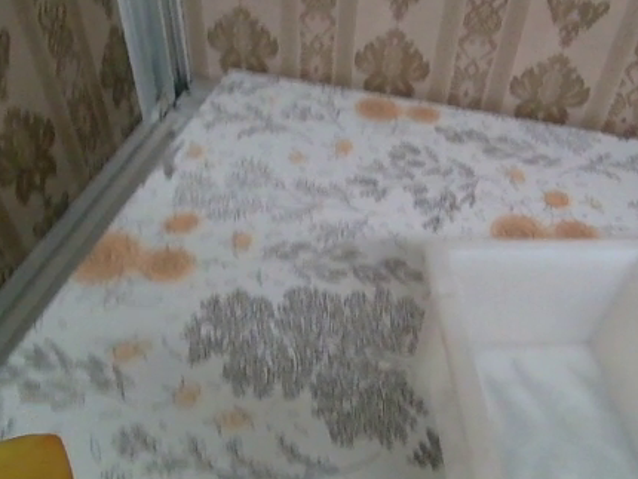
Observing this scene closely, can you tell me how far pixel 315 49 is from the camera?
1.742 feet

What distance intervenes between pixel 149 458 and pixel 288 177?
0.230 meters

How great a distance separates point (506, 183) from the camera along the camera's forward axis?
44.4 cm

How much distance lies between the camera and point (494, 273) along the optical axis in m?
0.297

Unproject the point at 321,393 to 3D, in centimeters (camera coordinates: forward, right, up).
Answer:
(31.0, 0.1, -8.3)

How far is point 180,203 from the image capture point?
41.6 centimetres

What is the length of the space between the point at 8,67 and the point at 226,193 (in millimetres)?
164

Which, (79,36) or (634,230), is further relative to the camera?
(79,36)

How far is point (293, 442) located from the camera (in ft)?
0.949

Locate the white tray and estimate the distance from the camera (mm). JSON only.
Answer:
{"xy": [460, 335], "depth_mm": 244}

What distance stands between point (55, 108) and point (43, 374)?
0.223 metres

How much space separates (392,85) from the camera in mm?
536

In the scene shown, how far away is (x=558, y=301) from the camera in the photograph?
0.312 m

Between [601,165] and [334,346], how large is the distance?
0.289 m

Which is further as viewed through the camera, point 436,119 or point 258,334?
point 436,119

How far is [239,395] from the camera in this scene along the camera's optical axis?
30.8 cm

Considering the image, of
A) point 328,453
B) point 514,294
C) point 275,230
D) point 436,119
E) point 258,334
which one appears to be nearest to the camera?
point 328,453

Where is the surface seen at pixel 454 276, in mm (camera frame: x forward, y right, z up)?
(268, 64, -17)
